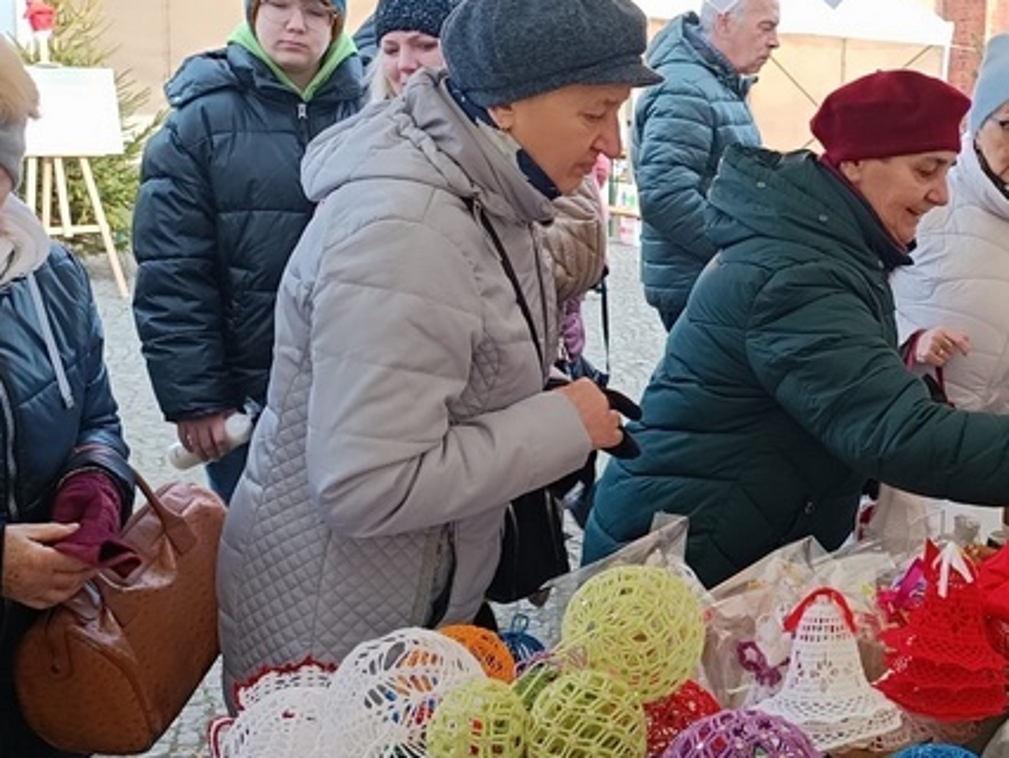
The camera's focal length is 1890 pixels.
**In this picture, how far from the camera is the brown handbag near (x=131, y=633)? (in feet) Round it. Number only.**
6

**Between the point at (x=95, y=664) and the point at (x=709, y=747), which is further from where the shot was taken?**
point at (x=95, y=664)

**Estimate the distance that separates the point at (x=377, y=313) and the point at (x=709, y=747). (in feet) Round it. Number only.**
2

**Taking depth into account, what's the distance between the point at (x=446, y=126) and the point at (x=95, y=664)? (in feet) Round it. Number only.**
2

**Camera distance of the point at (x=377, y=313)? (in feet) Round it. Number only.**
6

**Depth estimate for the point at (x=446, y=126), please. (in feet) Round it. Number only.**
6

